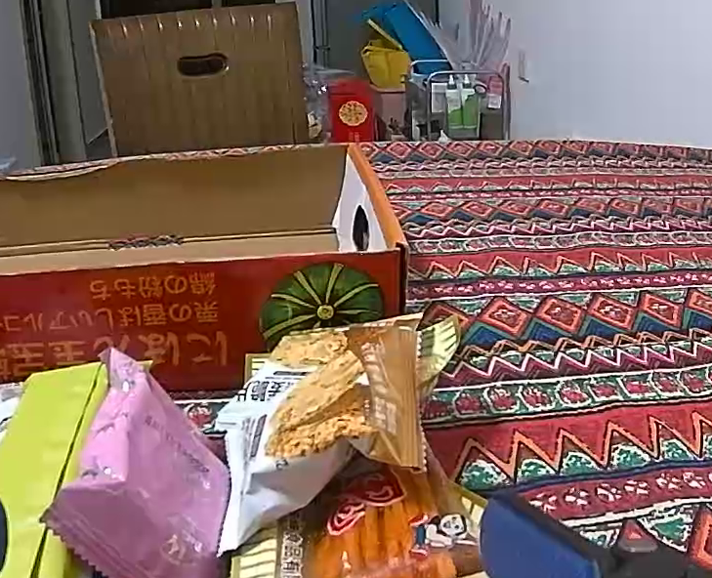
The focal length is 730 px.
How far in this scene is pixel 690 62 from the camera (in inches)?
43.97

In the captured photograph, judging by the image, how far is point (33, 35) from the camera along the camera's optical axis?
345.3cm

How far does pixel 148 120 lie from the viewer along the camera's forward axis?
1.287 m

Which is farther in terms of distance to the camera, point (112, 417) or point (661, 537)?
point (661, 537)

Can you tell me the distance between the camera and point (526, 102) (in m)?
2.023

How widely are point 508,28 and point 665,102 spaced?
3.287 feet

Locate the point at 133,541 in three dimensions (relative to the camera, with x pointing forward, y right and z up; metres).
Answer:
(0.193, -0.063, -0.072)

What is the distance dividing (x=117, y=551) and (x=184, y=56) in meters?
1.249

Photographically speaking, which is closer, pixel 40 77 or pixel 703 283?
pixel 703 283

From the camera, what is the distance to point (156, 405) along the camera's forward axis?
236 millimetres

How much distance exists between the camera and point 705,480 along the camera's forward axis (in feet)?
0.924

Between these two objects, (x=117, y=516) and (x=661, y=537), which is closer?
(x=117, y=516)

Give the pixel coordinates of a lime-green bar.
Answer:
[40, 474]

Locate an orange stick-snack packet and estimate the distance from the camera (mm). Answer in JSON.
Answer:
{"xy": [372, 552], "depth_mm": 199}

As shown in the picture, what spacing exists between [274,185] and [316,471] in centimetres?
35.9

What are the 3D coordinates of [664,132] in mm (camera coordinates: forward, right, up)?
(1238, 575, 289)

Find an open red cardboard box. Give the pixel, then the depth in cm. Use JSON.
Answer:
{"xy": [99, 317], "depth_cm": 32.9}

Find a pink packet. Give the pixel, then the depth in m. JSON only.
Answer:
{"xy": [147, 493], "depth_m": 0.202}

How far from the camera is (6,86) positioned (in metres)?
3.056

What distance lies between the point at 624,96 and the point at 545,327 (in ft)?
3.767

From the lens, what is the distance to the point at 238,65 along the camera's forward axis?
132.9 centimetres
